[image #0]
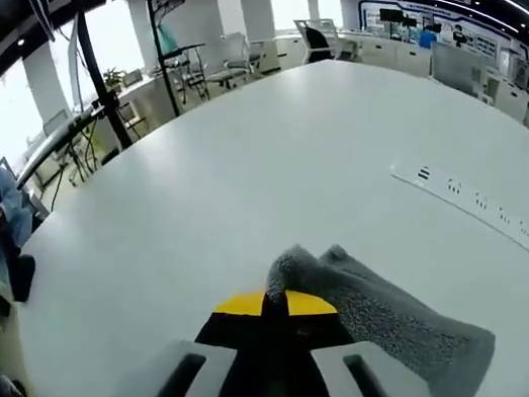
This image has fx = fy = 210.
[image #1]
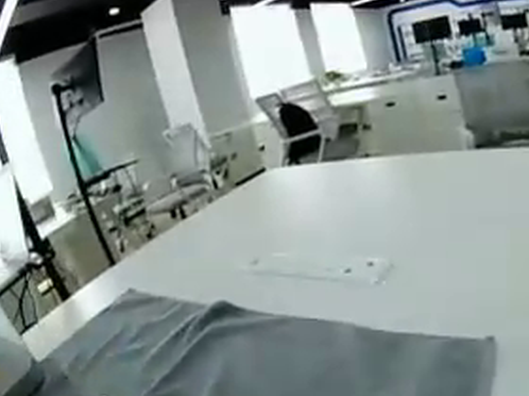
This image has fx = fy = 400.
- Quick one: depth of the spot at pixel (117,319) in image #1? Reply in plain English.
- Its depth is about 26.9 inches.
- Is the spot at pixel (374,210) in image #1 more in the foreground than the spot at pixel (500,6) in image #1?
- yep
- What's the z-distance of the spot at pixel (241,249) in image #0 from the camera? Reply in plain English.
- That's 6.9 inches.
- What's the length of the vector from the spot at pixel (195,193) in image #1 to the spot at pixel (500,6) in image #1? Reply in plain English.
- I'd say 207.6 inches.
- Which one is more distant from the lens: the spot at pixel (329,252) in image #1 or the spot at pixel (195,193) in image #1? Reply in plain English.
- The spot at pixel (195,193) in image #1, it's more distant.
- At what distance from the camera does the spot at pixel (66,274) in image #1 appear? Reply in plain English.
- The depth is 122.1 inches.
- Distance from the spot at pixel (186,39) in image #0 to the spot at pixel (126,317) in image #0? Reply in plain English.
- About 183.4 inches, straight-line.
